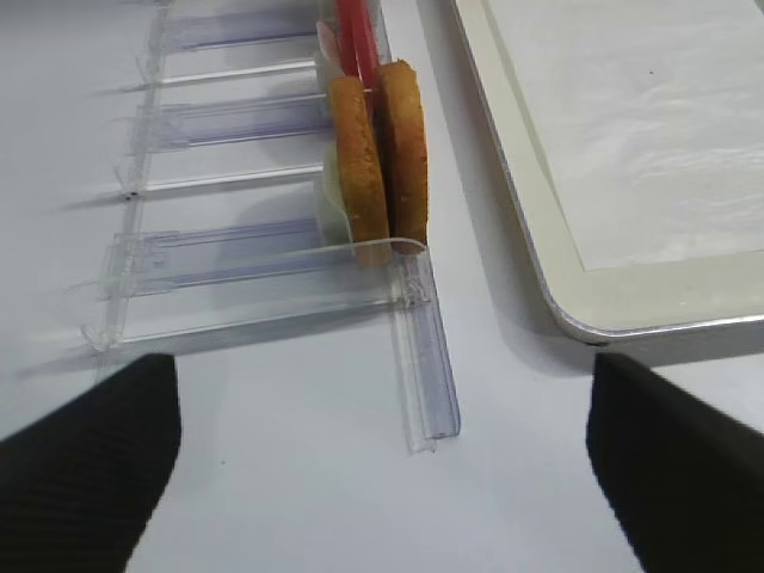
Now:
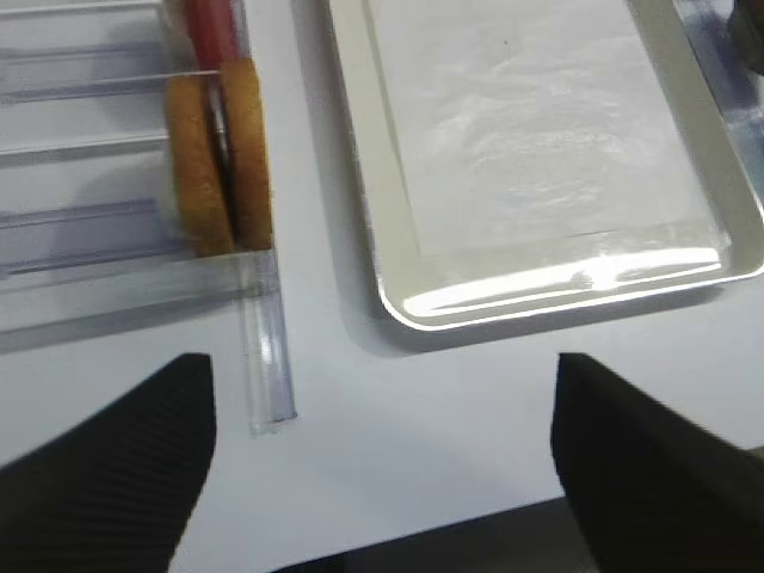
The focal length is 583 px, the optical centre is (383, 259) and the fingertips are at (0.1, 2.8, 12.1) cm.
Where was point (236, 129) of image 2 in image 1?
[395, 107]
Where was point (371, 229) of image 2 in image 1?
[528, 233]
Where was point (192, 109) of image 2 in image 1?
[355, 91]
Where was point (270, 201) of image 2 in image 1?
[426, 181]
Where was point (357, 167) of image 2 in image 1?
[508, 178]
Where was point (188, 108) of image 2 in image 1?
[350, 90]
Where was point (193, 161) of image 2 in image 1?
[356, 134]
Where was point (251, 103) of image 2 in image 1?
[409, 85]
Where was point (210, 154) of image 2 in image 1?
[370, 130]
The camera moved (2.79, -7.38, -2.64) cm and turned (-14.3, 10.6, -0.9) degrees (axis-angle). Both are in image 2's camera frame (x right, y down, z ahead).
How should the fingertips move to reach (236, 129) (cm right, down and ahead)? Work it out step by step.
Match in image 1: (395, 107)
Lens distortion: small
With the camera's turn undone = (395, 107) rotated by (14.3, -10.6, 0.9) degrees = (285, -68)
Disparity in y = -68 - 129 = -197 px
Pixels from centre = -68 - 259 = -327 px
Depth = (focal length * move down - pixels from centre * move ahead) / disparity = (583 * (-7.38) - (-327) * (-2.64)) / (-197) = (-4302.54 - 863.28) / (-197) = -5165.82 / (-197) = 26.2 cm
Right of the camera = (x - centre x) * depth / focal length = (236 - 383) * 26.2 / 583 = -6.6 cm
Down from the camera = (y - centre y) * depth / focal length = (129 - 259) * 26.2 / 583 = -5.8 cm
From the fingertips = (right, down, depth) - fingertips = (-6.6, -5.8, 26.2) - (0.1, 2.8, 12.1) = (-6.7, -8.6, 14.1) cm
If I closed now, would that point be between the fingertips? no
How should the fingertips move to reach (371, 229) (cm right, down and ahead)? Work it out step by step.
Match in image 1: (528, 233)
Lens distortion: small
With the camera's turn undone = (528, 233) rotated by (14.3, -10.6, 0.9) degrees = (422, 86)
Disparity in y = 86 - 229 = -143 px
Pixels from centre = 86 - 259 = -173 px
Depth = (focal length * move down - pixels from centre * move ahead) / disparity = (583 * (-7.38) - (-173) * (-2.64)) / (-143) = (-4302.54 - 456.72) / (-143) = -4759.26 / (-143) = 33.3 cm
Right of the camera = (x - centre x) * depth / focal length = (371 - 383) * 33.3 / 583 = -0.7 cm
Down from the camera = (y - centre y) * depth / focal length = (229 - 259) * 33.3 / 583 = -1.7 cm
From the fingertips = (right, down, depth) - fingertips = (-0.7, -1.7, 33.3) - (0.1, 2.8, 12.1) = (-0.8, -4.5, 21.2) cm
If I closed now, would that point be between the fingertips? no
